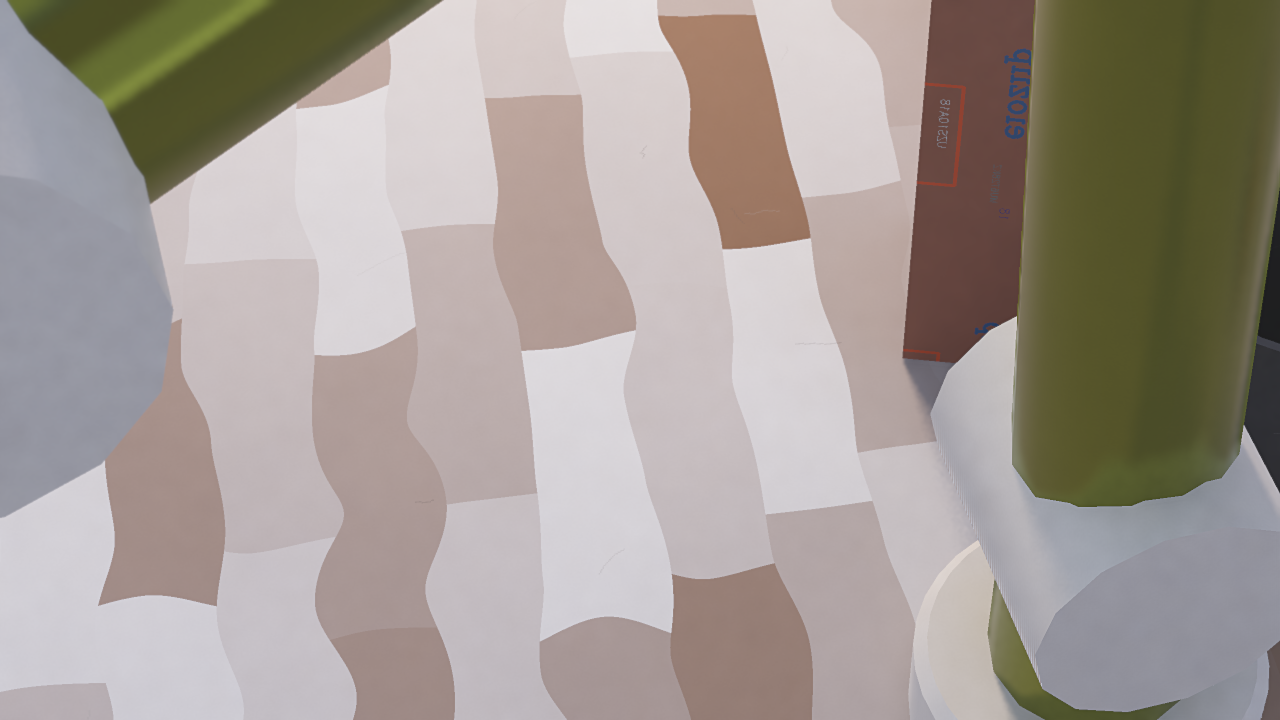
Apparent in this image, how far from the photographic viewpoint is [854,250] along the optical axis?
1.052 m

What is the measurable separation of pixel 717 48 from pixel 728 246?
10.2 cm

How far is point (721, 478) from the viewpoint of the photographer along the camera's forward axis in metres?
0.986

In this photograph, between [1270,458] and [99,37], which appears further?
[1270,458]

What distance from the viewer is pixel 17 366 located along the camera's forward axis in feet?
1.465

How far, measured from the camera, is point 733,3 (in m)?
1.136

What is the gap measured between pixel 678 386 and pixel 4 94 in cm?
59.4

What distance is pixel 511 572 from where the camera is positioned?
0.962 m

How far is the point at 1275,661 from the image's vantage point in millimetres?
935

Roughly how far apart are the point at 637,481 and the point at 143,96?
0.542m

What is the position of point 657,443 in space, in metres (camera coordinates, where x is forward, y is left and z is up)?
(0.996, -0.006, -0.028)

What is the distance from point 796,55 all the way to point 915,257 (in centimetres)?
16.3

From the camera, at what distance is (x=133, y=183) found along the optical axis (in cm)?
45.2

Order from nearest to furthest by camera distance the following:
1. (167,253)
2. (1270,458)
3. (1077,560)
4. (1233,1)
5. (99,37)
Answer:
(99,37) → (1233,1) → (1077,560) → (1270,458) → (167,253)

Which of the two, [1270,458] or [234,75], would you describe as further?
[1270,458]

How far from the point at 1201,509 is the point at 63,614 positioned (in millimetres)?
374

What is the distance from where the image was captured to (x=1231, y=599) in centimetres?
81.3

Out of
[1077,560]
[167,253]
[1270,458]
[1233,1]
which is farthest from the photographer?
[167,253]

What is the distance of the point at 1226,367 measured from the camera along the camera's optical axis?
0.760 meters

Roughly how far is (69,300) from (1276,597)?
466 mm

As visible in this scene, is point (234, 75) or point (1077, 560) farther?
point (1077, 560)

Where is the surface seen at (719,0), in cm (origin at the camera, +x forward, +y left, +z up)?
(113.7, -3.0, 13.8)

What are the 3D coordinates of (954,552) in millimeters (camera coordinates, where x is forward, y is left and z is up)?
(964, -102, -62)
